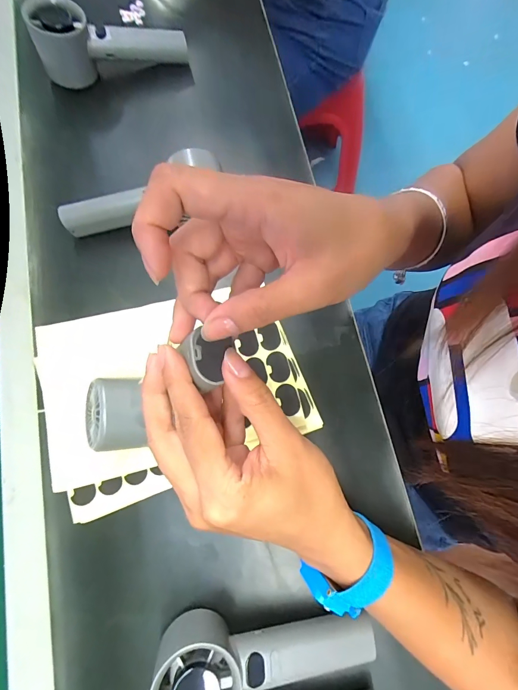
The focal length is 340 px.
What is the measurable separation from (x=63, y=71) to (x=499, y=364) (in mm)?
511

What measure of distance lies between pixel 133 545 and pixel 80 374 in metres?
0.155

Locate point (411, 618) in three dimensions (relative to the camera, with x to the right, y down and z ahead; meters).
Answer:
(0.090, 0.162, 0.191)

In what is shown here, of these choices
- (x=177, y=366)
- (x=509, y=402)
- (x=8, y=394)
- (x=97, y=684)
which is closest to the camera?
(x=177, y=366)

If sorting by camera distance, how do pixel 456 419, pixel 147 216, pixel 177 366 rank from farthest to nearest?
pixel 456 419 > pixel 177 366 > pixel 147 216

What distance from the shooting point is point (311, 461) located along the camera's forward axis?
0.172m

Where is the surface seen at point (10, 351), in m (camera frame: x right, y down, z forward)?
(-0.227, 0.007, 0.323)

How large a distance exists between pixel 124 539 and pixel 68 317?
209 millimetres

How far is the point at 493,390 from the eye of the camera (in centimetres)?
20.4

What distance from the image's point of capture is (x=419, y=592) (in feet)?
0.639

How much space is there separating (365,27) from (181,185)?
2.519 ft

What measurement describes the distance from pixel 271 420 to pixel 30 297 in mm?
292

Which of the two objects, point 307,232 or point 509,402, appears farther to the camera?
point 509,402

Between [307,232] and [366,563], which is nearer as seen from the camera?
[307,232]

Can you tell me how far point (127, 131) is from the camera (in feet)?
1.519

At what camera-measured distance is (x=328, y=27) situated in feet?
1.979

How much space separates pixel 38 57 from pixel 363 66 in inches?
25.29

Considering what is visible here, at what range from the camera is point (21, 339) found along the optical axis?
1.065 ft

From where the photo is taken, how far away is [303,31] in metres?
0.606

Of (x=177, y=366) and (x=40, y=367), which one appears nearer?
(x=177, y=366)

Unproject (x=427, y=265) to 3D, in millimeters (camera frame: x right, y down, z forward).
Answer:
(136, -63, 267)

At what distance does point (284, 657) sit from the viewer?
230 millimetres

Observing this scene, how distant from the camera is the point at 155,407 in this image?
183 mm
